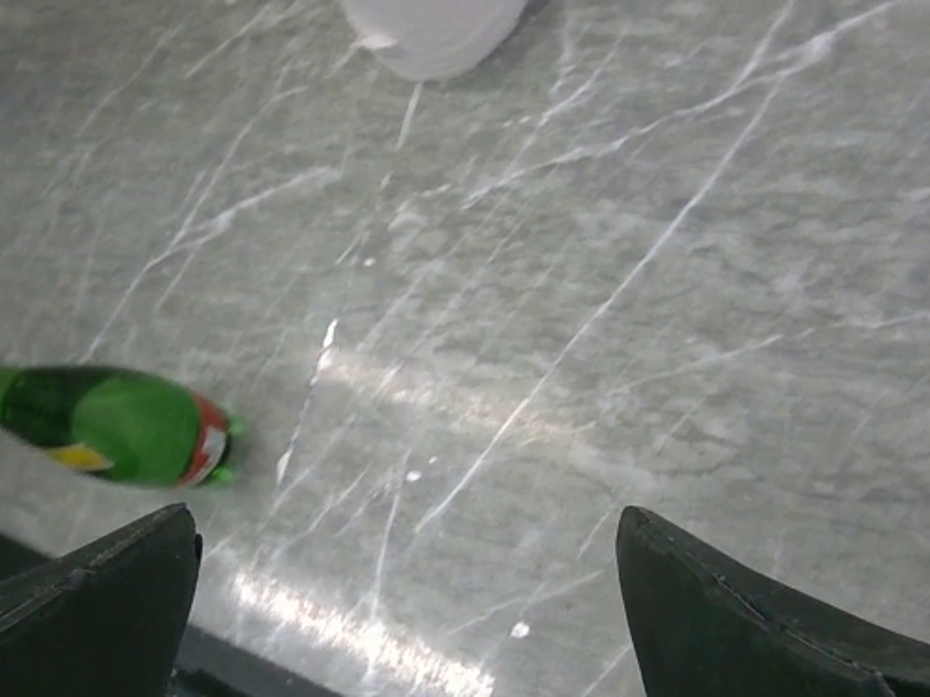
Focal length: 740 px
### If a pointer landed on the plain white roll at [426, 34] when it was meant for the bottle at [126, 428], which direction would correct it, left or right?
Left.

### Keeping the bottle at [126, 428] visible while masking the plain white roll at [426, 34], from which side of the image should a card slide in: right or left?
Right.

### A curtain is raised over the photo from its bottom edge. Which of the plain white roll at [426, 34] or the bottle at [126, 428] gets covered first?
The bottle.

